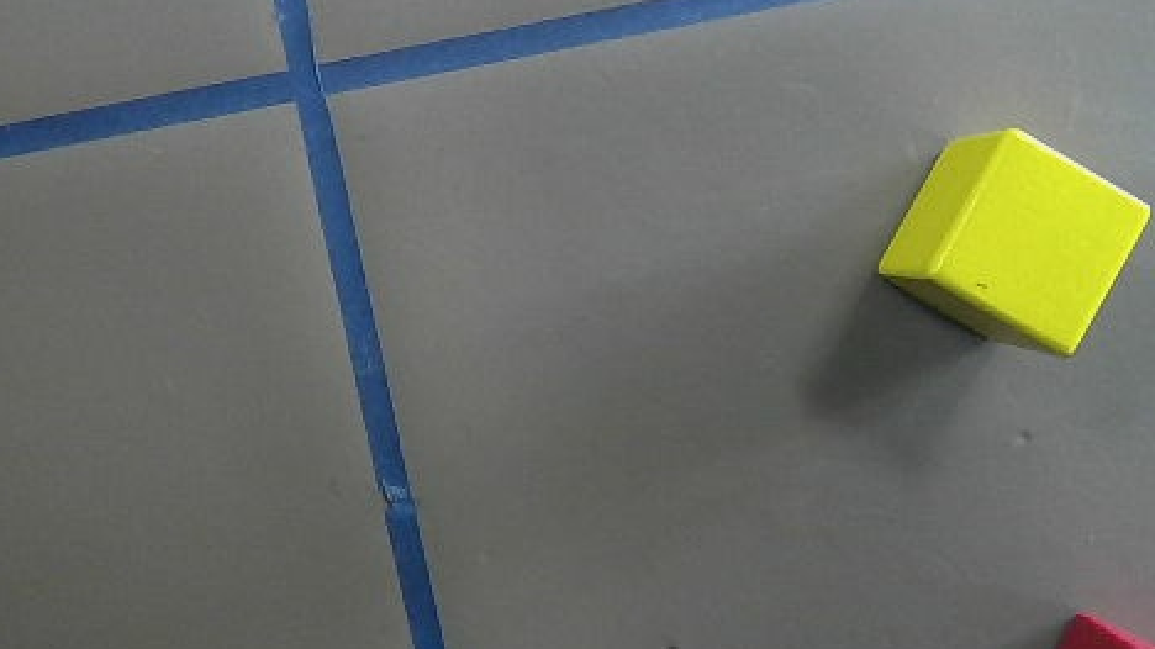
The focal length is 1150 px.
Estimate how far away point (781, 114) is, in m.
0.369
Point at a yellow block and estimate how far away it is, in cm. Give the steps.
Location: (1015, 240)
Endpoints: (924, 188), (1106, 292)
Size in pixels = sqrt((1106 - 924)**2 + (292 - 188)**2) = 210 px
Physical size ~ 6.1 cm
Depth = focal length * physical size / size in pixels = 1150 * 6.1 / 210 = 33.4 cm
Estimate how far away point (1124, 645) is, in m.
0.357
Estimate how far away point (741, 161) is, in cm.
36.9
